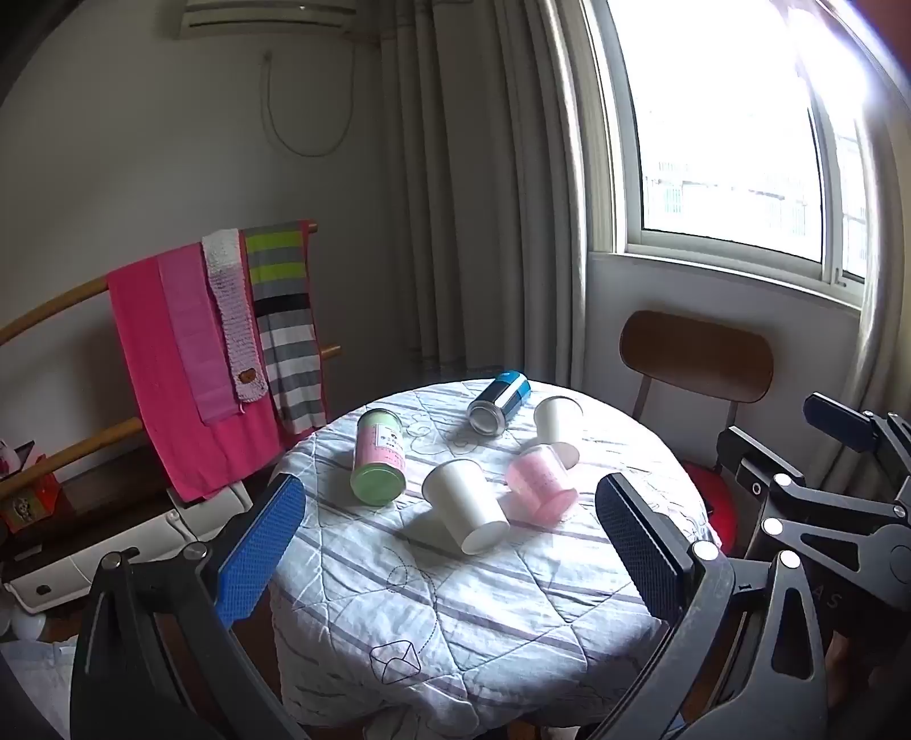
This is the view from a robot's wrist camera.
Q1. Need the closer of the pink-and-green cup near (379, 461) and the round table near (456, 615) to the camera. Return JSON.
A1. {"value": "round table"}

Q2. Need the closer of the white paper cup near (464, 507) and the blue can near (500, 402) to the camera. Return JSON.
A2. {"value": "white paper cup"}

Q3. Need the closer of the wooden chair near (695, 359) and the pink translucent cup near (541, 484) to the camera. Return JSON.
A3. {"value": "pink translucent cup"}

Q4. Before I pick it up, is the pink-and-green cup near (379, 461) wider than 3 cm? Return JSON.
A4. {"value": true}

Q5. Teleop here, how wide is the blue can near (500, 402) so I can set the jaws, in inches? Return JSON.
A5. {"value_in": 2.3}

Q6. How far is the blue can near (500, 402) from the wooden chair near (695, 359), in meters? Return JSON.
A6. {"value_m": 0.600}

